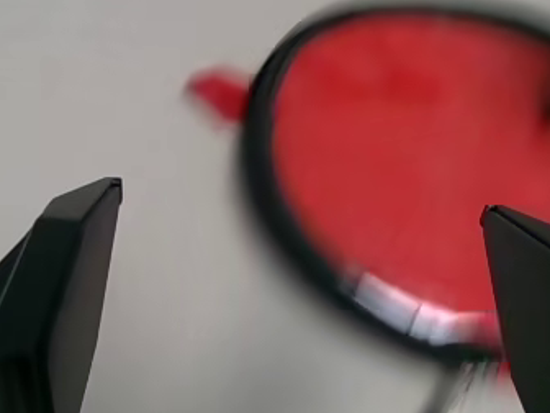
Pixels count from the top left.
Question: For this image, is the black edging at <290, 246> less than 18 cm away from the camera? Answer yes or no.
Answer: no

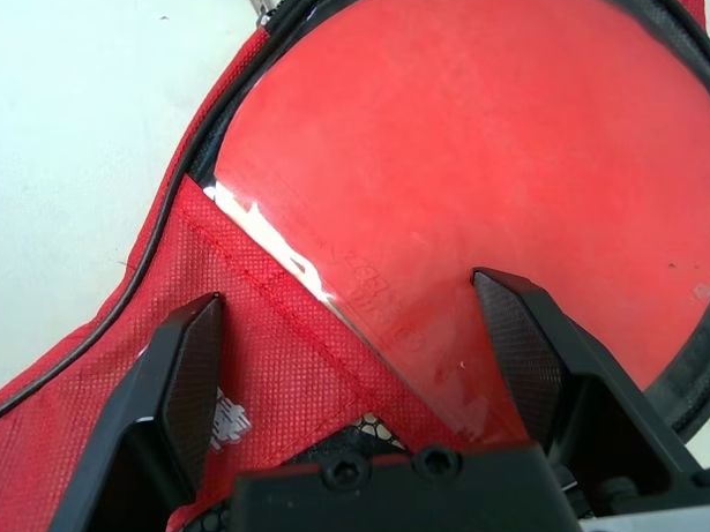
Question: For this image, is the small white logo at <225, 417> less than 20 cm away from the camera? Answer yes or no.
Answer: yes

